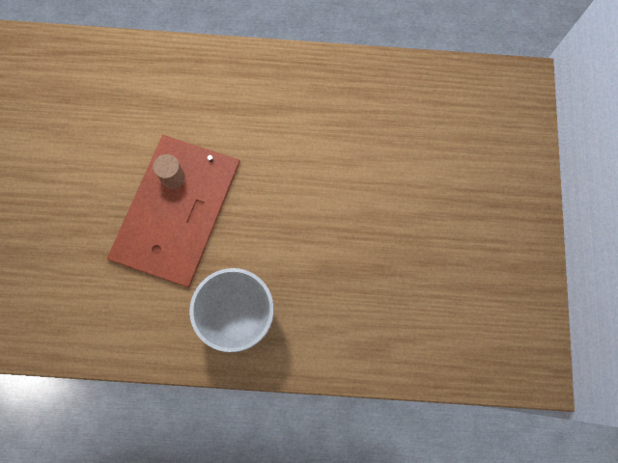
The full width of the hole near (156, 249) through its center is 13 millimetres.
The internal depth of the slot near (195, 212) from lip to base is 5 millimetres.
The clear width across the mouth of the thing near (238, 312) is 88 millimetres.
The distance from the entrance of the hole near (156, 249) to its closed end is 6 millimetres.
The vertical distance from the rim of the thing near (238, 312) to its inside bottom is 70 millimetres.
